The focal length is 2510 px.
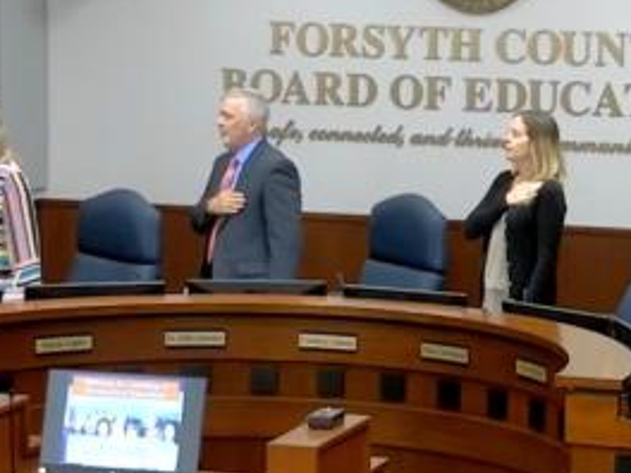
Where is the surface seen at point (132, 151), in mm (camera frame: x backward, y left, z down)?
(-12770, 926, -430)

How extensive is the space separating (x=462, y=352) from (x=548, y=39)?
13.3 feet

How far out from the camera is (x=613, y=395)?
7.14 m

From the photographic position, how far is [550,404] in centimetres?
787

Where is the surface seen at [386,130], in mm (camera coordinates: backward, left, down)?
(-12340, -346, -522)

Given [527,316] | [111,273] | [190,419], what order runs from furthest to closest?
[111,273], [527,316], [190,419]

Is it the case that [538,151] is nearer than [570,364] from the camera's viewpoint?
No

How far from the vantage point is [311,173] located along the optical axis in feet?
41.0

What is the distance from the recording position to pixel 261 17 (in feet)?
41.0

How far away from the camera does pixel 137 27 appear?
12.7 m

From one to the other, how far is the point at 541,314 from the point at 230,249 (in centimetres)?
172

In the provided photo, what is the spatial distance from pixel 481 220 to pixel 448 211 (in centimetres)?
230

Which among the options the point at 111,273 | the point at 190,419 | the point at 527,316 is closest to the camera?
the point at 190,419

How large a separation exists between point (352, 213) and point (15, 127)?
1.75 m

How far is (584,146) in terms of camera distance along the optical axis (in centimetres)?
1209

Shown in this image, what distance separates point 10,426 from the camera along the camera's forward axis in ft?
23.8

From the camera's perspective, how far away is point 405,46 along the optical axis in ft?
40.2

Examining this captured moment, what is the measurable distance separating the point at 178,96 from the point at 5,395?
209 inches

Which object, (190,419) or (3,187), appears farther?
(3,187)

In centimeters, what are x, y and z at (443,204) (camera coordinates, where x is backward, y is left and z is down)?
(-1231, -63, -16)

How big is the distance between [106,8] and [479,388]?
501cm

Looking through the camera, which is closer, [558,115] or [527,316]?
[527,316]

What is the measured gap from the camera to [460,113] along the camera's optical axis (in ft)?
40.1
